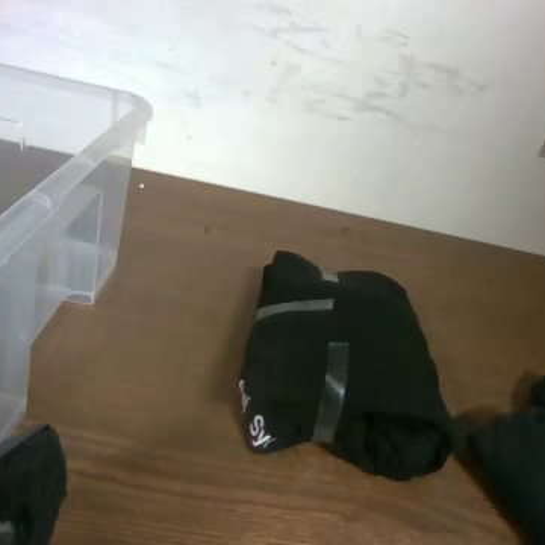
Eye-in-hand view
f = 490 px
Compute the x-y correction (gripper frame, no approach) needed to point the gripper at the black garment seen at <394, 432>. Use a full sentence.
In the gripper frame, pointing the fingers straight at the black garment seen at <394, 432> calls for a shift of 5.6 cm to the right and 13.3 cm down.

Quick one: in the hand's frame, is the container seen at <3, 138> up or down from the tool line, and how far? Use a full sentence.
The end-effector-frame vertical offset from the gripper line to the container comes out to 0.7 cm up.

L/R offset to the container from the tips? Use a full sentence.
In the left-right direction, the container is displaced from the claw by 23.3 cm to the left.

